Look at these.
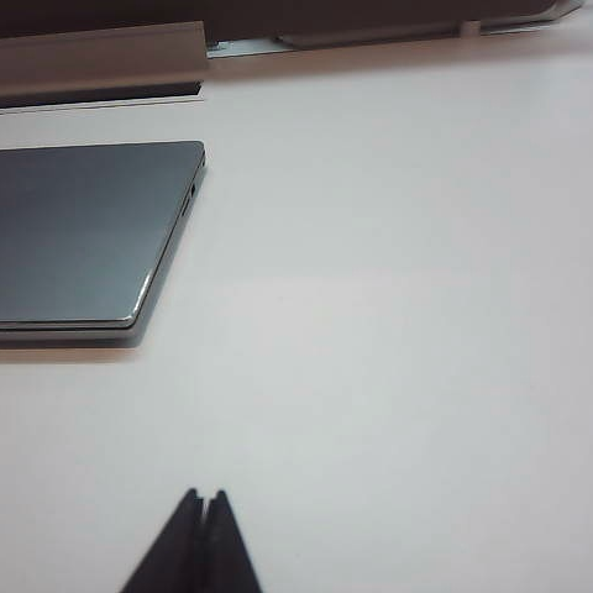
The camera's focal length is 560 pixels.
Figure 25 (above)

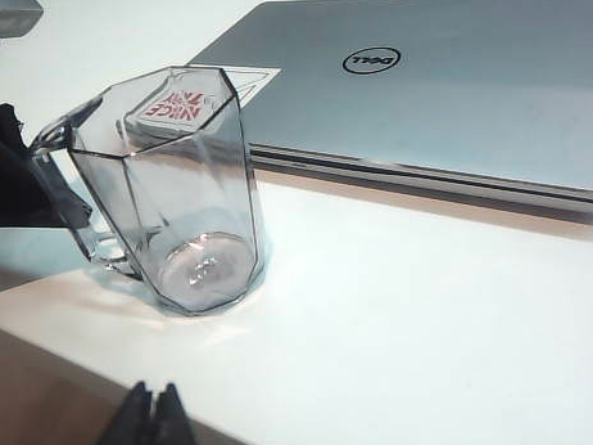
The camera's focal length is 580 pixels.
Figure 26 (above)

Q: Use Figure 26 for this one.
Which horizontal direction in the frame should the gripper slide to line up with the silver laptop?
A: right
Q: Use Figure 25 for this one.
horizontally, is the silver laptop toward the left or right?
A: left
